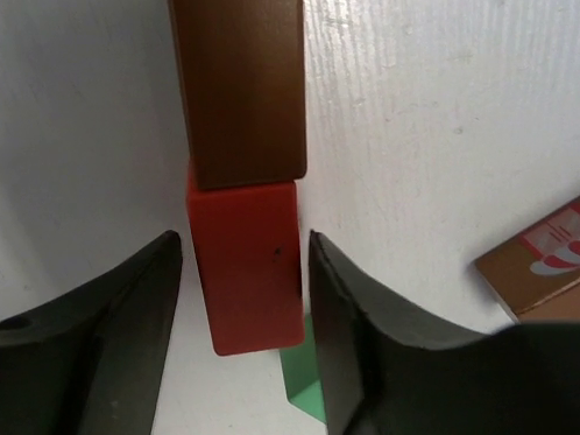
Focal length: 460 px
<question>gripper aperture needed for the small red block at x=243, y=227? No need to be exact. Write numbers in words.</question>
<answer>Three centimetres</answer>
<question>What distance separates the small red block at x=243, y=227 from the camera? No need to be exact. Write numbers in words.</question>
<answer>Twelve centimetres</answer>
